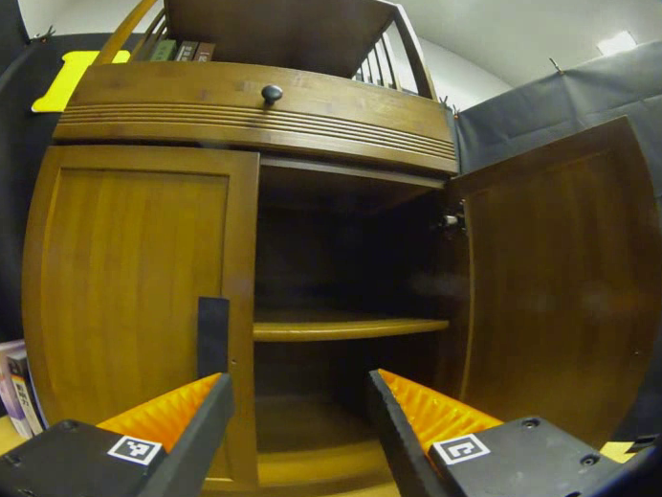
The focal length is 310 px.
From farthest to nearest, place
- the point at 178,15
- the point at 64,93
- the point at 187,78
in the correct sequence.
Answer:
1. the point at 64,93
2. the point at 178,15
3. the point at 187,78

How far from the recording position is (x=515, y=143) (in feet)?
3.515

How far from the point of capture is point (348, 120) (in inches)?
14.69

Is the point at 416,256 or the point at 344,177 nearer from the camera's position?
the point at 344,177

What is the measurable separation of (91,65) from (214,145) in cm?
27.2

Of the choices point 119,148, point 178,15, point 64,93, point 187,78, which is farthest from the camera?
point 64,93

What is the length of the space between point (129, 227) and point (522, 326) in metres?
0.462

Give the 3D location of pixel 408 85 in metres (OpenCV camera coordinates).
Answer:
(0.456, -0.996, 1.424)

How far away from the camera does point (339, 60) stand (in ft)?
2.505

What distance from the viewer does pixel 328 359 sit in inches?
29.37

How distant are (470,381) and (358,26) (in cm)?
90.8

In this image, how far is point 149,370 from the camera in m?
0.268

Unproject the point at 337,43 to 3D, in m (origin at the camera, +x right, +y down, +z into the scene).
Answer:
(0.037, -0.648, 0.681)

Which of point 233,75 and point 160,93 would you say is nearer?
point 160,93

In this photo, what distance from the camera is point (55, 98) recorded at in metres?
0.537

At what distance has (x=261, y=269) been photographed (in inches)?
27.16

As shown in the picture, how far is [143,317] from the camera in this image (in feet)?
0.897

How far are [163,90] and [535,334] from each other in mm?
563

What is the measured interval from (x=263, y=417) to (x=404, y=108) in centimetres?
77.7

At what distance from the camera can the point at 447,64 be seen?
193.2 cm

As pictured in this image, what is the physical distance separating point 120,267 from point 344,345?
612mm

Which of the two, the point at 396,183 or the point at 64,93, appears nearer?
the point at 396,183

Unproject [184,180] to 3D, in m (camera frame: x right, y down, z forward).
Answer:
(-0.161, -0.085, 0.302)
